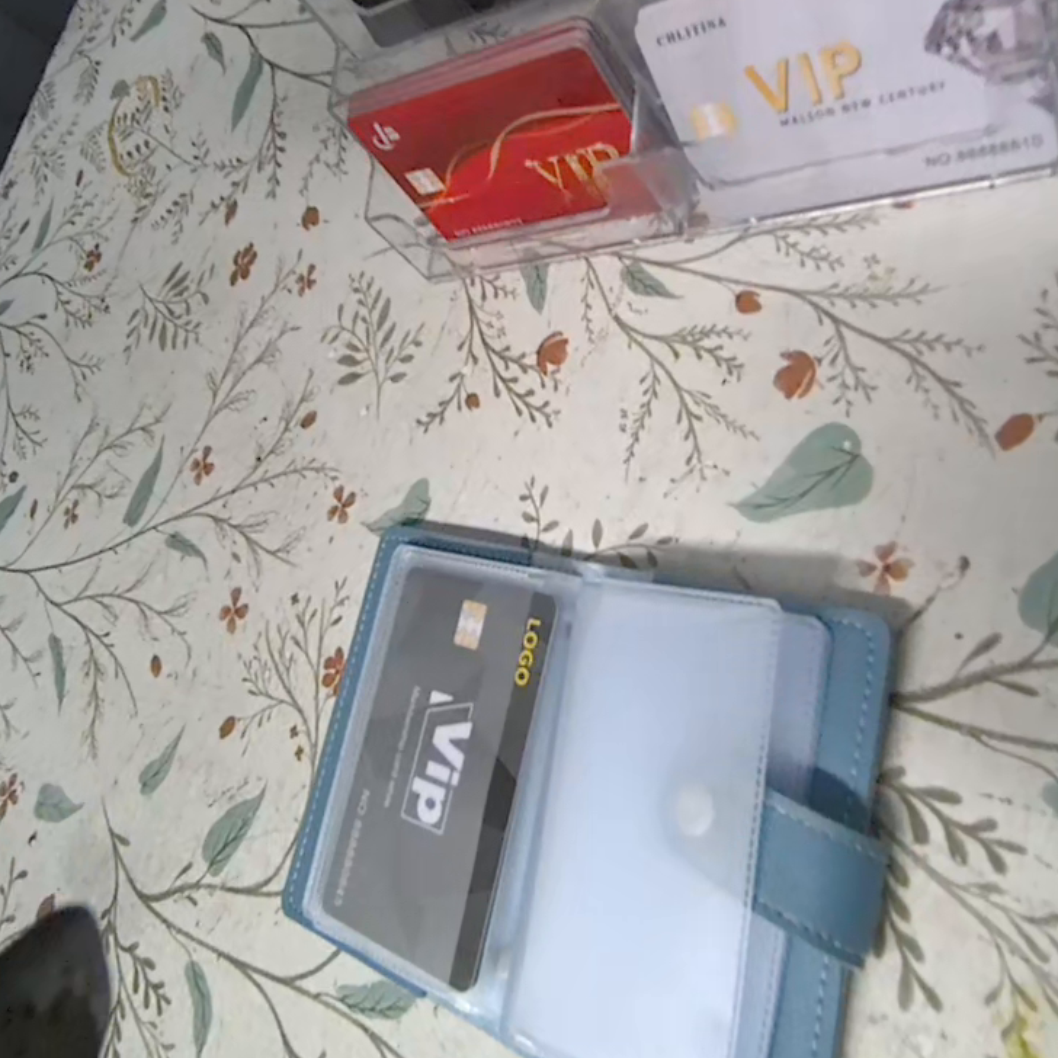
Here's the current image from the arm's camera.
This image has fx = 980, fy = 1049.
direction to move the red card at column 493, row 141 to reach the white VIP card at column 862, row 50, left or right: right
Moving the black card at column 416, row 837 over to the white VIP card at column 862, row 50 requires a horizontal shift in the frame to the right.
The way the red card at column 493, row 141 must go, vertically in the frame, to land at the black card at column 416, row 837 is down.
